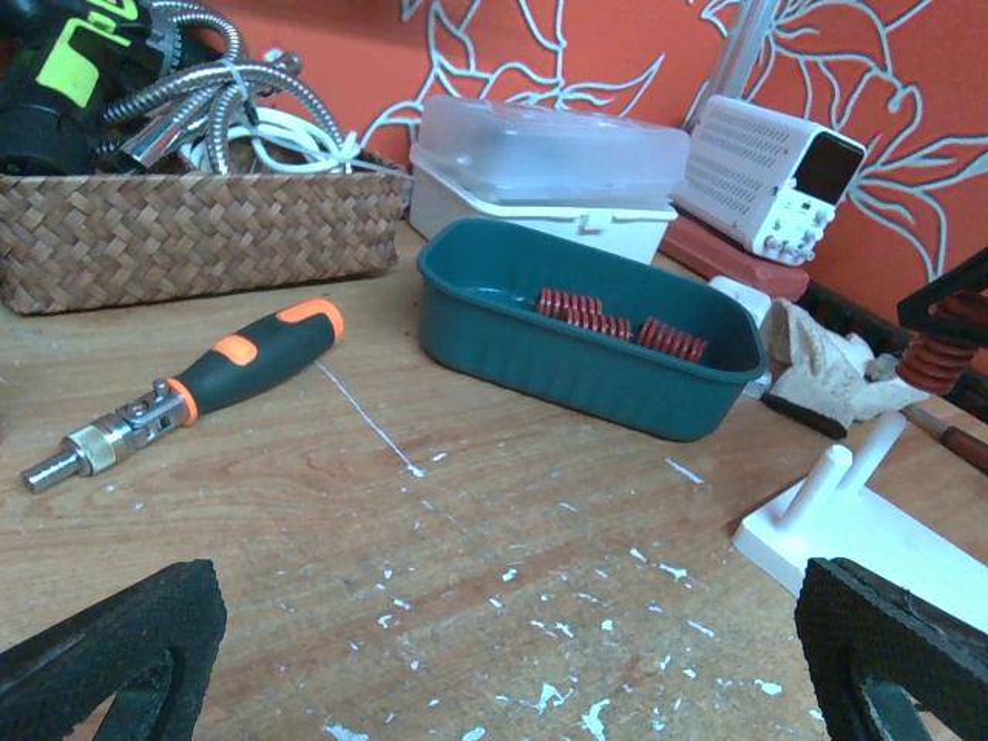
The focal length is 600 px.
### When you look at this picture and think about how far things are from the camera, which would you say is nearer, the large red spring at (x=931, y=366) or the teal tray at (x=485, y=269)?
the large red spring

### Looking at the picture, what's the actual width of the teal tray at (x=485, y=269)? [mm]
211 millimeters

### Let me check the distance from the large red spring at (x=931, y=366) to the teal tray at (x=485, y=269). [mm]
325 millimeters

